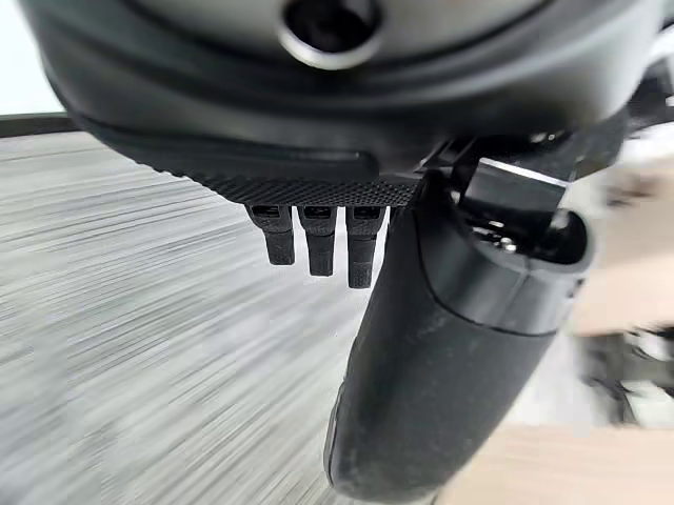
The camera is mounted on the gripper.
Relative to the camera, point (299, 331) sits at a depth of 81 cm.
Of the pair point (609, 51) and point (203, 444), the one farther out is point (203, 444).
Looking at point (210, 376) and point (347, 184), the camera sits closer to point (347, 184).
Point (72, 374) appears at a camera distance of 50 cm.
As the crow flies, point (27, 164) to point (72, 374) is 36 cm.
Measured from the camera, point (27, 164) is 54 cm away.
